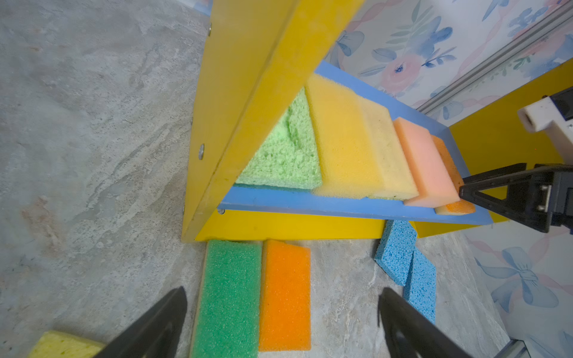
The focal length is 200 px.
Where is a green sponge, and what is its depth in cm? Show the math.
Location: (225, 330)
Edge pixels: (199, 298), (258, 305)
Apparent size = sqrt((258 - 199)**2 + (305 - 298)**2) = 59 px
True size ~ 6.8 cm
Distance = focal length * true size / apparent size = 200 * 6.8 / 59 = 23.1 cm
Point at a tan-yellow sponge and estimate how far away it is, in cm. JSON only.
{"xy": [365, 169], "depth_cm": 18.0}
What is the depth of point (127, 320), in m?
0.192
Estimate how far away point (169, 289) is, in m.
0.217
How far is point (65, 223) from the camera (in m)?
0.195
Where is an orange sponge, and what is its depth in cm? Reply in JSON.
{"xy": [285, 285], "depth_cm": 26.0}
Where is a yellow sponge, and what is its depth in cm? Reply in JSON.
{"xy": [58, 345], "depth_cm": 15.7}
